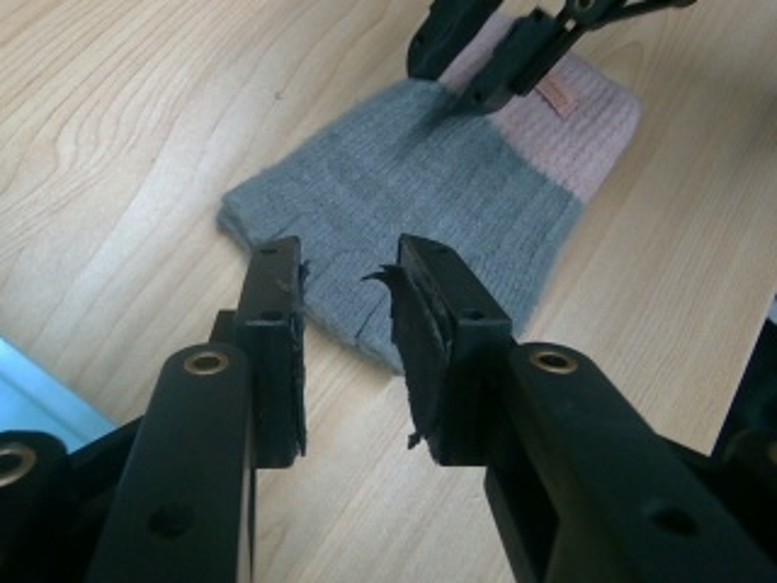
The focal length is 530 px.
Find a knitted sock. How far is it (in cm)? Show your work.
Position in the image: (479, 183)
Endpoints: (381, 93), (530, 315)
Apparent span = √((530 − 381)² + (315 − 93)²) = 267 px
Real span ≈ 10.9 cm
Depth = focal length × real span / apparent span = 530 × 10.9 / 267 = 21.6 cm
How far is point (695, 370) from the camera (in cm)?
22.3
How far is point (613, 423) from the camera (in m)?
0.06
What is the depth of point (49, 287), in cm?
18.7
